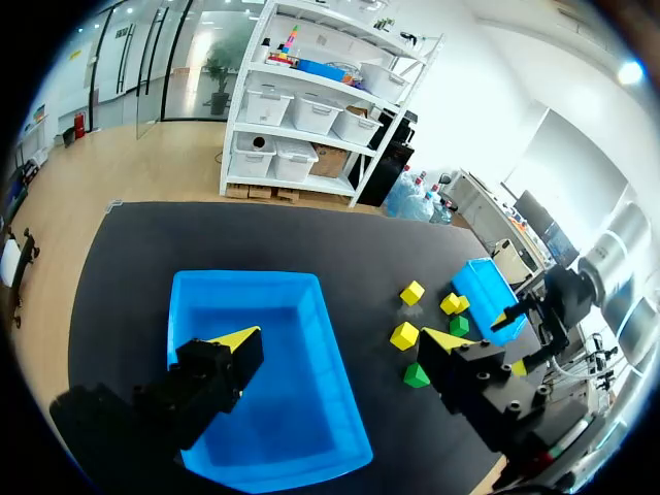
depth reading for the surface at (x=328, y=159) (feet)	5.4
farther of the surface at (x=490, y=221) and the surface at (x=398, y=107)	surface at (x=490, y=221)
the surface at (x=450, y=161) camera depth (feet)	7.8
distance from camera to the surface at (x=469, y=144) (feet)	7.2
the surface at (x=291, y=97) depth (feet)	3.4
